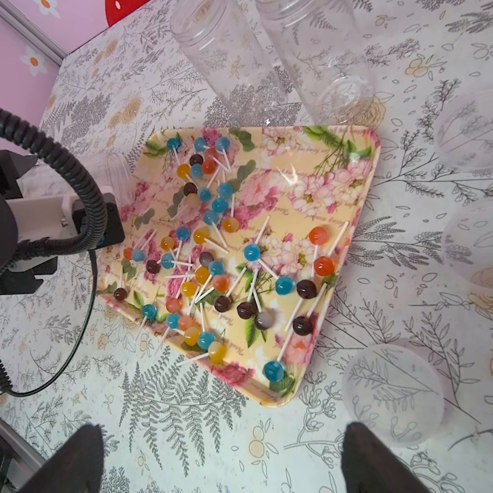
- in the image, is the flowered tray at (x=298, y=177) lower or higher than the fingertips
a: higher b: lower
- a
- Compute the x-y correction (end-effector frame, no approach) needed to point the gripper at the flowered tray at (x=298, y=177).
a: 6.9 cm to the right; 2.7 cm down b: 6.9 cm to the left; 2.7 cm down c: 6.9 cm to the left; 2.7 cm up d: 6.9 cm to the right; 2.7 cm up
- d
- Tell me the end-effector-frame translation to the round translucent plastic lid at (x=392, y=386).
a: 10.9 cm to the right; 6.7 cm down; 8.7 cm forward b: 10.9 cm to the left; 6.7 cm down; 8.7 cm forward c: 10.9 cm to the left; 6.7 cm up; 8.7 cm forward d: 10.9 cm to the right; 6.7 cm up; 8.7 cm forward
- a
